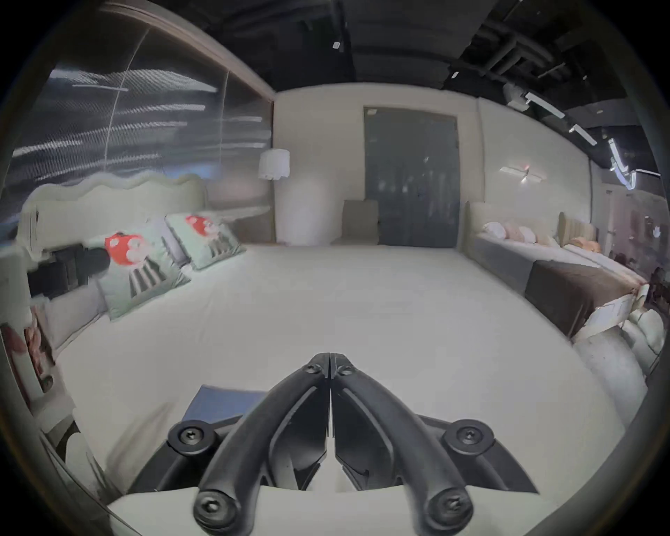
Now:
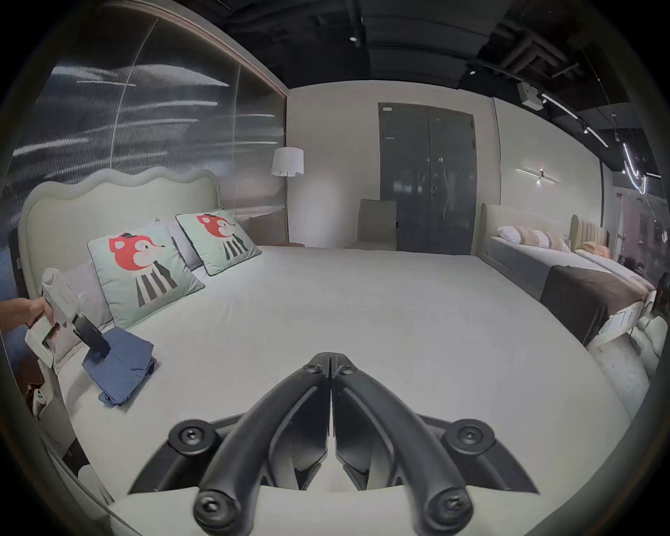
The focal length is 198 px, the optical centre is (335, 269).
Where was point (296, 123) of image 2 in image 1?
[283, 126]
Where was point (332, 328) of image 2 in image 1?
[299, 312]
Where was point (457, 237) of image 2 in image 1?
[442, 234]
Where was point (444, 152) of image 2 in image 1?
[427, 152]
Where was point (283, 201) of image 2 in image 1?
[270, 202]
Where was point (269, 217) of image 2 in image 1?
[256, 218]
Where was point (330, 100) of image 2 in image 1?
[316, 103]
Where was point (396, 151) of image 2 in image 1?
[381, 152]
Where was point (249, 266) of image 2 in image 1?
[234, 262]
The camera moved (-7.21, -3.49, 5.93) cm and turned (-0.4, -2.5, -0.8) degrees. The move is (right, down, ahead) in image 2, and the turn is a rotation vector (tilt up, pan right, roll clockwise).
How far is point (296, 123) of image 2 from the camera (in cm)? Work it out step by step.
Match in image 1: (283, 126)
Lens distortion: too large to triangulate
Estimated depth ≈ 242.2 cm
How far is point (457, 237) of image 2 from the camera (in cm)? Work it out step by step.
Match in image 1: (442, 234)
Lens distortion: too large to triangulate
Estimated depth ≈ 256.9 cm
